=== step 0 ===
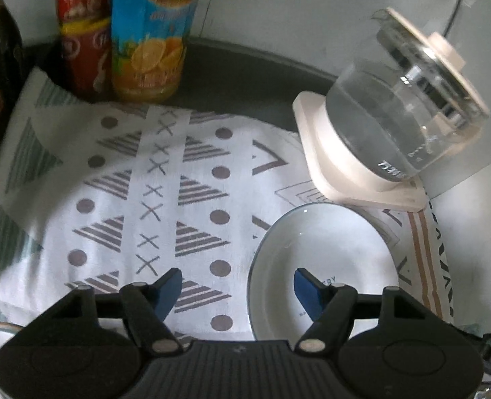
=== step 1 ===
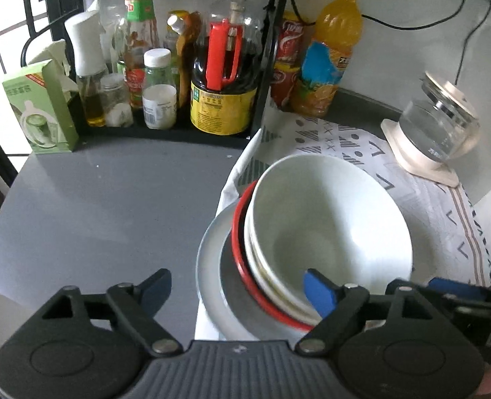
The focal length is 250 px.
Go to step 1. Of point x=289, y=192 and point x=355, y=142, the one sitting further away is point x=355, y=142.
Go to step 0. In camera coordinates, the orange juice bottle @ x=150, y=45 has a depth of 180 millimetres.
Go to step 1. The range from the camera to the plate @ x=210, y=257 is 241 millimetres.
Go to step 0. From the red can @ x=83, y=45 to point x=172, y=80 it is 108 millimetres.
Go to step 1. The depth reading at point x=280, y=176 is 218 millimetres.
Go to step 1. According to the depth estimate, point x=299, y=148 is 421 millimetres from the camera.
